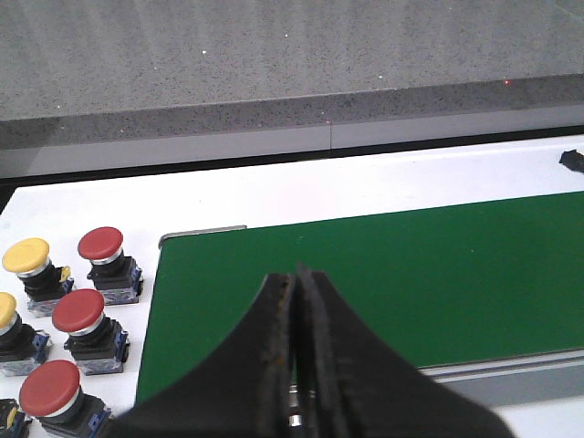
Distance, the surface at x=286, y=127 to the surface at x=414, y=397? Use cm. 51.0 centimeters
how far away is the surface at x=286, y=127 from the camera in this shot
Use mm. 559 millimeters
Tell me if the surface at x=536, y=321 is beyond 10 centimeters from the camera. yes
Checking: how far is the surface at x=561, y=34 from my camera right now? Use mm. 623 millimeters
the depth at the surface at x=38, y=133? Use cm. 53.7 centimeters
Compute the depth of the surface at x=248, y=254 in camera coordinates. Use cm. 38.4 centimeters
